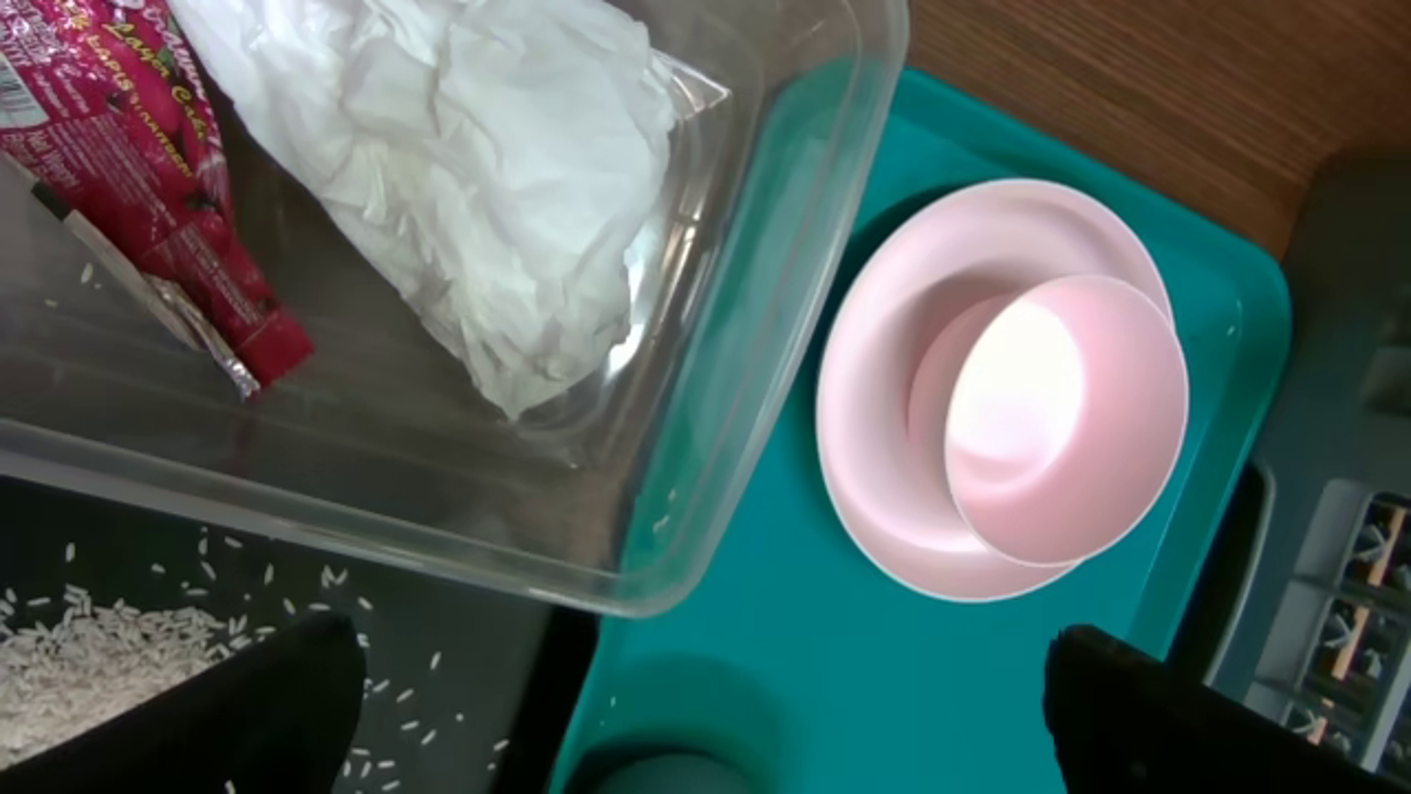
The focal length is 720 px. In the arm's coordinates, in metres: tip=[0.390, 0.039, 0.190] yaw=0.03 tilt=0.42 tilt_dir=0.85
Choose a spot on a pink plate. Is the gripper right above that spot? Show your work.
Pink plate: pixel (882, 442)
Where the gripper would land: (562, 412)
Error right in the image ≈ 0.141 m
Error up in the image ≈ -0.020 m
Image right, in the arm's axes = (cos(yaw), sin(yaw)) = (cos(0.03), sin(0.03)) = (1.000, 0.030)
Image up, in the arm's axes = (-sin(yaw), cos(yaw)) = (-0.030, 1.000)
Move = error right × image right + error up × image up = 0.141 × (1.000, 0.030) + (-0.020) × (-0.030, 1.000) = (0.142, -0.016) m
New position = tip + move = (0.390, 0.039) + (0.142, -0.016) = (0.532, 0.023) m
Distance to move = √(0.142² + (-0.016)²) = 0.143 m
Lined up (within 0.02 m)? 0.143 ≥ 0.02, so no
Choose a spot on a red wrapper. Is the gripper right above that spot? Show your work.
Red wrapper: pixel (155, 199)
Where the gripper would land: (562, 412)
Error right in the image ≈ -0.115 m
Error up in the image ≈ 0.071 m
Image right, in the arm's axes = (cos(yaw), sin(yaw)) = (cos(0.03), sin(0.03)) = (1.000, 0.030)
Image up, in the arm's axes = (-sin(yaw), cos(yaw)) = (-0.030, 1.000)
Move = error right × image right + error up × image up = -0.115 × (1.000, 0.030) + 0.071 × (-0.030, 1.000) = (-0.117, 0.068) m
New position = tip + move = (0.390, 0.039) + (-0.117, 0.068) = (0.273, 0.107) m
Distance to move = √((-0.117)² + 0.068²) = 0.135 m
Lined up (within 0.02 m)? 0.135 ≥ 0.02, so no
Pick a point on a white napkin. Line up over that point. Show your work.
White napkin: pixel (486, 177)
Where the gripper would land: (562, 412)
Error right in the image ≈ -0.025 m
Error up in the image ≈ 0.081 m
Image right, in the arm's axes = (cos(yaw), sin(yaw)) = (cos(0.03), sin(0.03)) = (1.000, 0.030)
Image up, in the arm's axes = (-sin(yaw), cos(yaw)) = (-0.030, 1.000)
Move = error right × image right + error up × image up = -0.025 × (1.000, 0.030) + 0.081 × (-0.030, 1.000) = (-0.027, 0.080) m
New position = tip + move = (0.390, 0.039) + (-0.027, 0.080) = (0.363, 0.119) m
Distance to move = √((-0.027)² + 0.080²) = 0.084 m
Already lined up (within 0.02 m)? 0.084 ≥ 0.02, so no
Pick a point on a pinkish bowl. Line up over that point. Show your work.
Pinkish bowl: pixel (1059, 420)
Where the gripper would land: (562, 412)
Error right in the image ≈ 0.238 m
Error up in the image ≈ -0.014 m
Image right, in the arm's axes = (cos(yaw), sin(yaw)) = (cos(0.03), sin(0.03)) = (1.000, 0.030)
Image up, in the arm's axes = (-sin(yaw), cos(yaw)) = (-0.030, 1.000)
Move = error right × image right + error up × image up = 0.238 × (1.000, 0.030) + (-0.014) × (-0.030, 1.000) = (0.238, -0.007) m
New position = tip + move = (0.390, 0.039) + (0.238, -0.007) = (0.628, 0.032) m
Distance to move = √(0.238² + (-0.007)²) = 0.238 m
Already lined up (within 0.02 m)? 0.238 ≥ 0.02, so no
